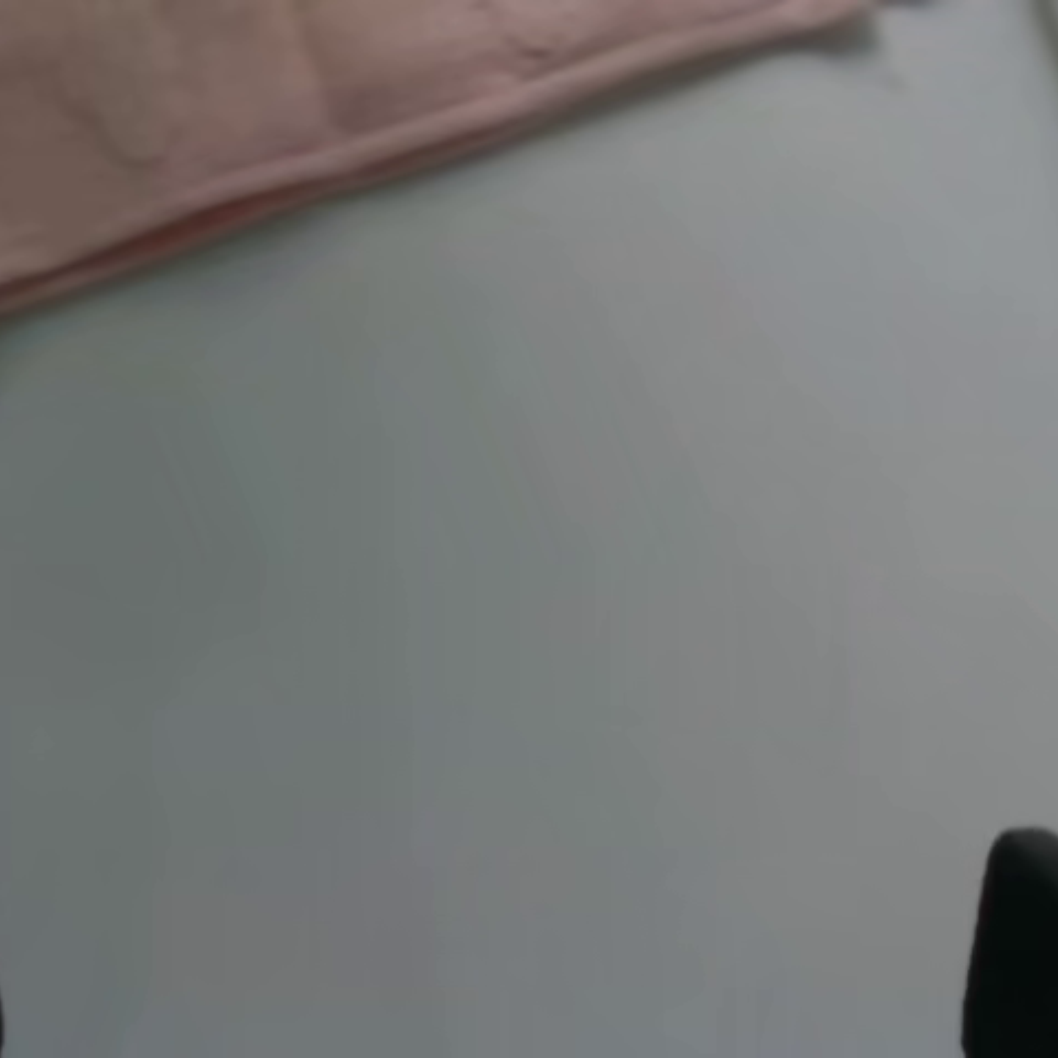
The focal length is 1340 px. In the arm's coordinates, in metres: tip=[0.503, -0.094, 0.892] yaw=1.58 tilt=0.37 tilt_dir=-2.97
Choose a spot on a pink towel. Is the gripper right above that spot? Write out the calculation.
Pink towel: pixel (281, 111)
Where the gripper would land: (472, 652)
Gap right in the picture ≈ -0.039 m
Gap up in the picture ≈ 0.110 m
Picture right, in the arm's axes = (cos(yaw), sin(yaw)) = (cos(1.58), sin(1.58)) = (-0.009, 1.000)
Picture up, in the arm's axes = (-sin(yaw), cos(yaw)) = (-1.000, -0.009)
Move = gap right * picture right + gap up * picture up = -0.039 * (-0.009, 1.000) + 0.110 * (-1.000, -0.009) = (-0.110, -0.040) m
New position = tip + move = (0.503, -0.094) + (-0.110, -0.040) = (0.393, -0.134) m
Distance to move = sqrt((-0.110)^2 + (-0.040)^2) = 0.117 m
Lined up (within 0.02 m)? 0.117 >= 0.02, so no
